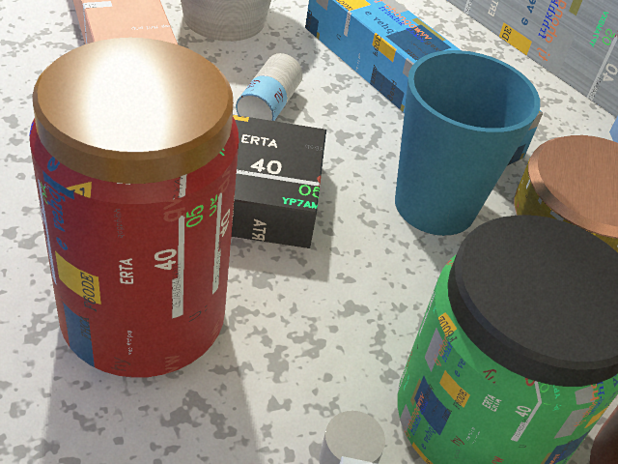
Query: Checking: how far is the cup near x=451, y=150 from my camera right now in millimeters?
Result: Around 404 millimeters
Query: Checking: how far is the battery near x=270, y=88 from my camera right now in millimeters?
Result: Around 492 millimeters
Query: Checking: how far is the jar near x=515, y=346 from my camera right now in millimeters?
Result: Around 283 millimeters
